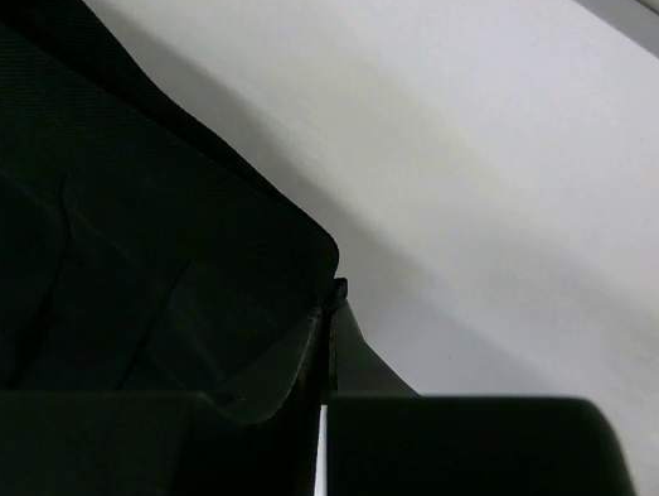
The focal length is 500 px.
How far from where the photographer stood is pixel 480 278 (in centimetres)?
26.3

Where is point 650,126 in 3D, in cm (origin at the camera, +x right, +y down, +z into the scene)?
(17.7, -6.7, 26.3)

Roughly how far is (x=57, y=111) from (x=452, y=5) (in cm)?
20.1

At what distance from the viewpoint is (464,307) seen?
263 mm

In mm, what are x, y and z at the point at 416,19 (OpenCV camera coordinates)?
(47, -122, 262)

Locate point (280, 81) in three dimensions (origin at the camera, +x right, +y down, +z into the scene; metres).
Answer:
(-0.026, -0.088, 0.262)

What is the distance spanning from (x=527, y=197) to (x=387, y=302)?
9.4 cm

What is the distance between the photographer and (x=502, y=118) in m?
0.262

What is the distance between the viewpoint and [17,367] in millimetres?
235

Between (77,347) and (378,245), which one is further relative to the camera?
(378,245)

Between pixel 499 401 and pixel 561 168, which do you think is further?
pixel 561 168

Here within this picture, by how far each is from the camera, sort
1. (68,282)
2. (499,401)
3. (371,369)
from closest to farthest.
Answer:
(499,401) → (371,369) → (68,282)

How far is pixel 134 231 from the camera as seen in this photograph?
8.50 inches

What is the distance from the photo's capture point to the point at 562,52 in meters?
0.262

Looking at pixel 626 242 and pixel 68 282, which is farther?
pixel 626 242

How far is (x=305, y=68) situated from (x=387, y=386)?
0.709 ft

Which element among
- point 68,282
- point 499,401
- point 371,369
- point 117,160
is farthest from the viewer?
point 68,282

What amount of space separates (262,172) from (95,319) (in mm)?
108

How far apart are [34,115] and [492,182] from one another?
0.715ft

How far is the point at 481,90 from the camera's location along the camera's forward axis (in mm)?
262

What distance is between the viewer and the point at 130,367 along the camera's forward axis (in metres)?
0.225

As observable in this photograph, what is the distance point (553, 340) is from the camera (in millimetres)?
264

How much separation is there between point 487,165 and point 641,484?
0.642 feet
